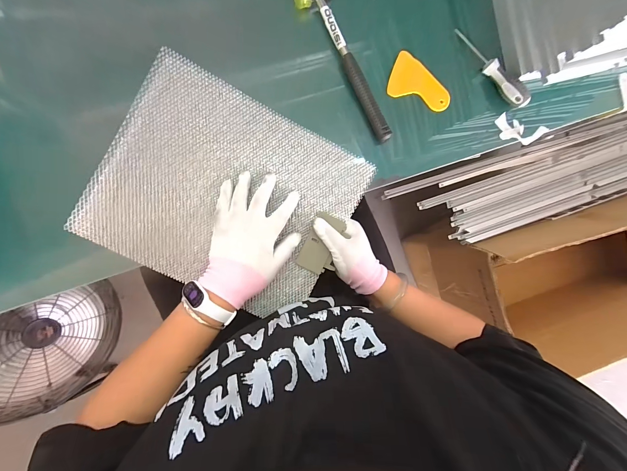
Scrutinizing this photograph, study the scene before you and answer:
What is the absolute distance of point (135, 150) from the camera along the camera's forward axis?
0.368 metres

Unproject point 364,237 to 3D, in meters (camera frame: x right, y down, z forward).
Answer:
(0.077, 0.002, 0.412)

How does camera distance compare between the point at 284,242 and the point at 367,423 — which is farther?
the point at 284,242

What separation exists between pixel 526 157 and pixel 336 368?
68.0 cm

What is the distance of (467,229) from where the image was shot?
0.619 metres

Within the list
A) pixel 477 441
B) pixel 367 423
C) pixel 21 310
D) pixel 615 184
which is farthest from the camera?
pixel 21 310

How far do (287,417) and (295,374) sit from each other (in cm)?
3.5

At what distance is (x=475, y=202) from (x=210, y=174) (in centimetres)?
56.9

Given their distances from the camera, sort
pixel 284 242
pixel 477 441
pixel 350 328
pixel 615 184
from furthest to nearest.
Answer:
pixel 615 184
pixel 284 242
pixel 350 328
pixel 477 441

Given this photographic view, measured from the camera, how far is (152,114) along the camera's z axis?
0.369m

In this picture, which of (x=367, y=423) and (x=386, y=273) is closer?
(x=367, y=423)

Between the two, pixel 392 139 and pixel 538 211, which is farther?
pixel 392 139

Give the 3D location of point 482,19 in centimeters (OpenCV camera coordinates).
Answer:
(28.7, -36.7, 47.0)

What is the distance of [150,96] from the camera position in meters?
0.366

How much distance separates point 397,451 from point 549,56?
0.517 metres

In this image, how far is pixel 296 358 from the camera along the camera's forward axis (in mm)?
261

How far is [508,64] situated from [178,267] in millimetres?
594

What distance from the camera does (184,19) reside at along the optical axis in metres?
0.618

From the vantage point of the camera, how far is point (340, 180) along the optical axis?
0.409 metres

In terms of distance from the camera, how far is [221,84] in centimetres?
38.2

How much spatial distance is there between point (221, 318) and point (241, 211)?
0.453ft

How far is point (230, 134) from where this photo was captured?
15.51 inches

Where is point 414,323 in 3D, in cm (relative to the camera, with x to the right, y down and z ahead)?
(14.4, 12.5, 39.3)
